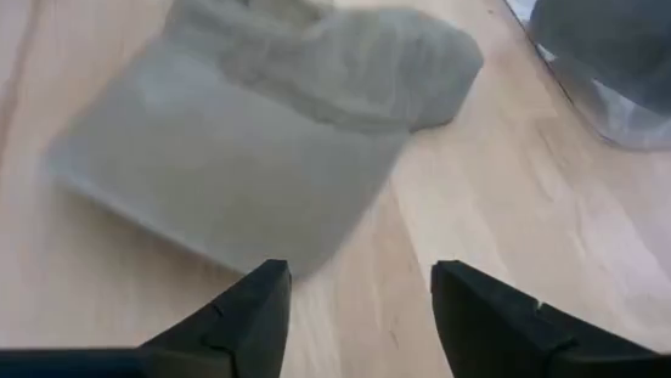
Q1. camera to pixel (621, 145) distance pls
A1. 0.281 m

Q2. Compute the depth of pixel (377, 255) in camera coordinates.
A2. 0.194 m

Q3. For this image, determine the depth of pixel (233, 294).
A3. 0.078 m

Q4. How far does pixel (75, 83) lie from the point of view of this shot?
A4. 0.211 m

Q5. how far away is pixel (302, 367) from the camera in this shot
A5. 0.159 m

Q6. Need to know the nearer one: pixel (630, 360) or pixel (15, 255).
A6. pixel (630, 360)

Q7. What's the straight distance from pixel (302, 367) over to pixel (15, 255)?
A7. 0.128 m

